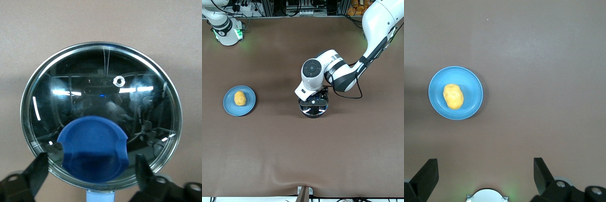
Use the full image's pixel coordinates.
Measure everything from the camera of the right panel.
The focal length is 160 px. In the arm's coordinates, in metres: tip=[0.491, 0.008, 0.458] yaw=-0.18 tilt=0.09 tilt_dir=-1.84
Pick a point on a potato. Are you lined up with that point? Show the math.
Potato: pixel (452, 95)
Going straight down, the gripper lands at: (493, 92)
Gap right in the image ≈ -0.136 m
Gap up in the image ≈ 0.001 m
Image right, in the arm's axes = (cos(yaw), sin(yaw)) = (cos(-0.18), sin(-0.18)) = (0.984, -0.179)
Image up, in the arm's axes = (-sin(yaw), cos(yaw)) = (0.179, 0.984)
Move = gap right * image right + gap up * image up = -0.136 * (0.984, -0.179) + 0.001 * (0.179, 0.984) = (-0.134, 0.025) m
New position = tip + move = (0.491, 0.008) + (-0.134, 0.025) = (0.357, 0.033) m
Distance to move = sqrt((-0.134)^2 + 0.025^2) = 0.136 m
Lined up (within 0.02 m)? 0.136 >= 0.02, so no
